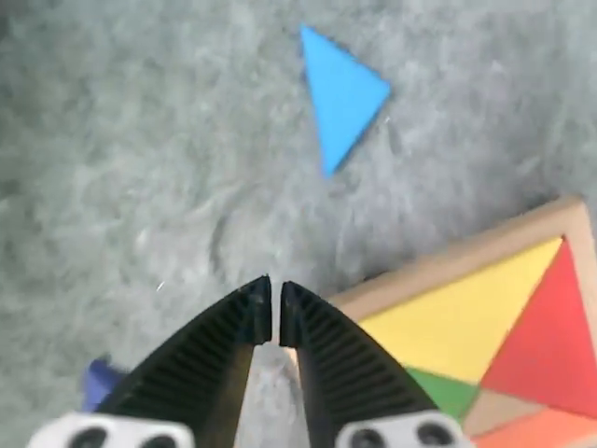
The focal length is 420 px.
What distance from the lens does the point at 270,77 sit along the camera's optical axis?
14.1 centimetres

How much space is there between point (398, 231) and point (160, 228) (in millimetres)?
88

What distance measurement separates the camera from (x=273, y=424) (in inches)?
7.25

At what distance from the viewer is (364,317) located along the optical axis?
0.162 meters

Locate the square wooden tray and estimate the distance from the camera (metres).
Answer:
(422, 266), 0.161 metres

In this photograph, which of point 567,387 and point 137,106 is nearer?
point 137,106

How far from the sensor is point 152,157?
0.477 ft

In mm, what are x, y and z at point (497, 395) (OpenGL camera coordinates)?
(84, -73, -176)

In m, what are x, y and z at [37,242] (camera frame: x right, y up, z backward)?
(-0.091, -0.008, -0.151)

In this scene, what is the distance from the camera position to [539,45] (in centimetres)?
14.4

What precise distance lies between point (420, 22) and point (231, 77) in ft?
0.210

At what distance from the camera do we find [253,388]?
0.584 feet

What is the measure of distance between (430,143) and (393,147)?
1.3 cm

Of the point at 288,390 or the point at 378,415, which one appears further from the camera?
the point at 288,390

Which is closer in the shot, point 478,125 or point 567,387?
point 478,125

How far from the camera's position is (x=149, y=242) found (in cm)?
15.4

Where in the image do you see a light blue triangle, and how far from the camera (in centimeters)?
(342, 91), 14.0 centimeters

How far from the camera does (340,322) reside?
0.353ft

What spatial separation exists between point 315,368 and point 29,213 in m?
0.116
